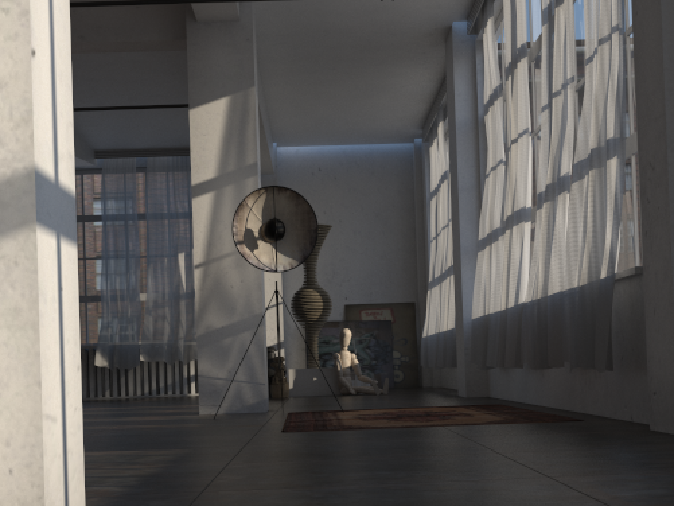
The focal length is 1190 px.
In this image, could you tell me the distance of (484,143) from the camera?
1270 centimetres

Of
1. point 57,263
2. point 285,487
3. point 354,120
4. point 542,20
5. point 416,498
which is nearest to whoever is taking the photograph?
point 57,263

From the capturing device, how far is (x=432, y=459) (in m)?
4.61

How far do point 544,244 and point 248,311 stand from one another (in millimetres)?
3171

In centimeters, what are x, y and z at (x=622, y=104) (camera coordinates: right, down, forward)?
(158, -82, 666)

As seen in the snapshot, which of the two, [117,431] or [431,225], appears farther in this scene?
[431,225]

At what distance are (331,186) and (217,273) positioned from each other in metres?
9.23

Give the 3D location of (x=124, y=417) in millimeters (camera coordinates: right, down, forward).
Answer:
(-1857, 1443, 10378)

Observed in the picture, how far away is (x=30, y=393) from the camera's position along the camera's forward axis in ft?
7.77

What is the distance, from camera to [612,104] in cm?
679

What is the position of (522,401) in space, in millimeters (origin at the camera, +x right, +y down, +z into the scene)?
(1636, 1309, 10393)

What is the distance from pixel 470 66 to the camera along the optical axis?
12858 mm

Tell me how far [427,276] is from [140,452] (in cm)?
1346

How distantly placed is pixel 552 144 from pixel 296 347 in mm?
11422

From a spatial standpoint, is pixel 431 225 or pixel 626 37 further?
pixel 431 225

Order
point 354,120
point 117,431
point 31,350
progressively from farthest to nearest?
point 354,120
point 117,431
point 31,350

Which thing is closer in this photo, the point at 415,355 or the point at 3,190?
the point at 3,190

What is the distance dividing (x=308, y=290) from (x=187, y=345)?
3.21 m

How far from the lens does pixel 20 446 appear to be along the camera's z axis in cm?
236

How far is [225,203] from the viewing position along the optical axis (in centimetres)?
1058

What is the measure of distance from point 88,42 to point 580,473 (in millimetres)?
8076

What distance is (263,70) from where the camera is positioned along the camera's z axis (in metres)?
14.5

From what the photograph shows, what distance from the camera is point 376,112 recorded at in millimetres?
17110
